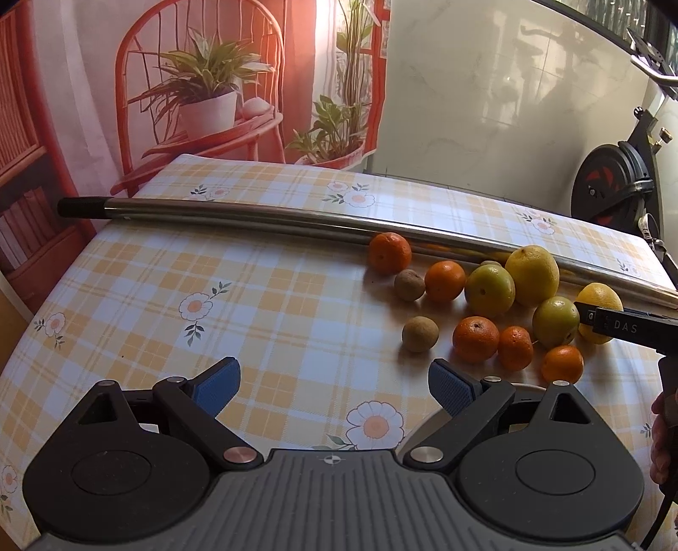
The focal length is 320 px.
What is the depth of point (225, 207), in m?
0.31
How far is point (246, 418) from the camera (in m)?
0.20
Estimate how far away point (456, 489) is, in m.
0.05
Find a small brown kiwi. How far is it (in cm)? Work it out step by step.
Pixel: (408, 284)
Endpoints: (397, 275), (420, 296)
Size in pixels = √((420 − 397)² + (296 − 275)²) = 31 px
Actual size ≈ 2.6 cm
Distance = focal length × actual size / size in pixels = 320 × 2.6 / 31 = 26.8 cm
